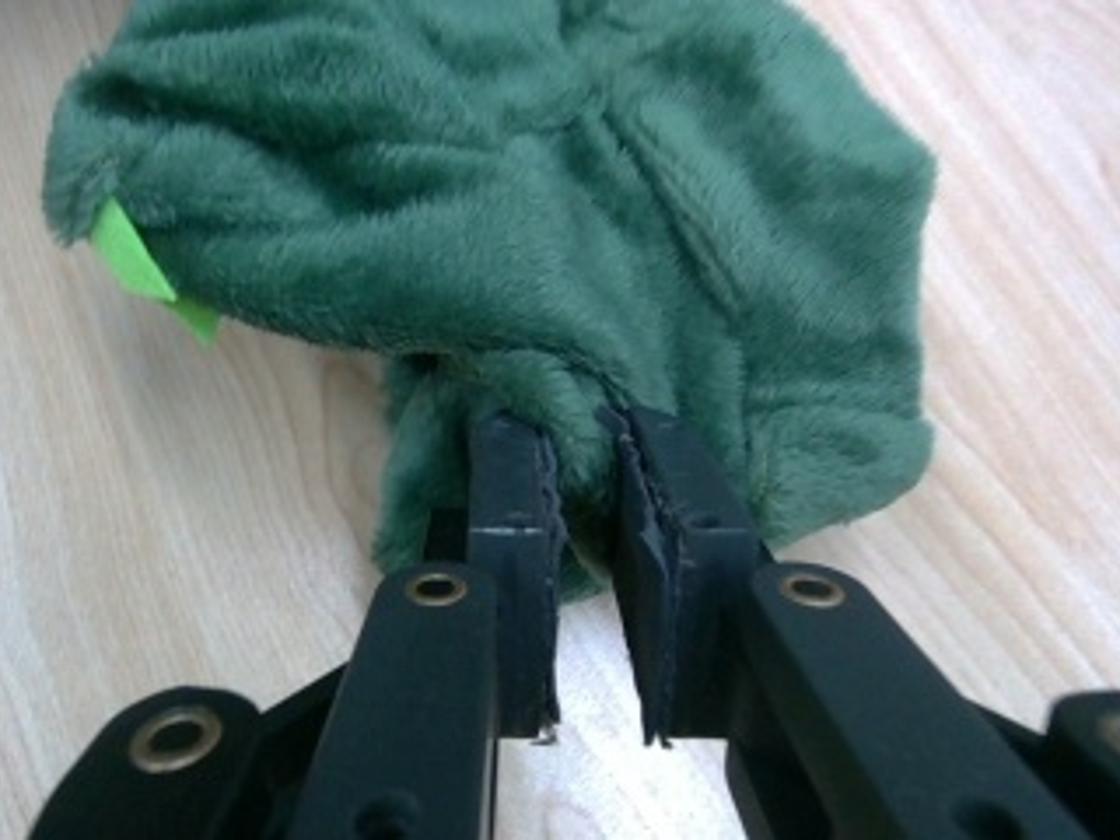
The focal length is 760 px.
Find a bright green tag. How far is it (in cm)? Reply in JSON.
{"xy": [113, 236], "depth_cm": 9.0}
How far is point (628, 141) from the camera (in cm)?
10.9
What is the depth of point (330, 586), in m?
0.146
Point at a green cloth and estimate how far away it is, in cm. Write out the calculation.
Pixel: (572, 201)
Opposite edges: (169, 283), (915, 283)
Apparent span = 915 - 169 = 746 px
True span ≈ 10.5 cm
Depth = focal length · true span / apparent span = 760 · 10.5 / 746 = 10.7 cm
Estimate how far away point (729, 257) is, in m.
0.101
